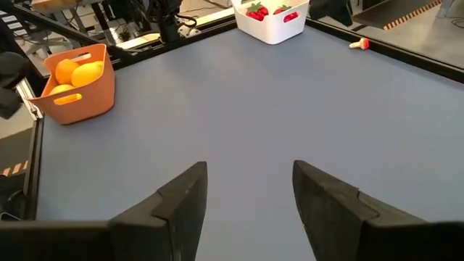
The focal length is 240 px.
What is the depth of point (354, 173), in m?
0.316
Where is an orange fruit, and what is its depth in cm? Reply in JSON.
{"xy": [89, 72], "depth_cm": 50.9}
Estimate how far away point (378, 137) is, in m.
0.353
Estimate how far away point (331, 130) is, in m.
0.376
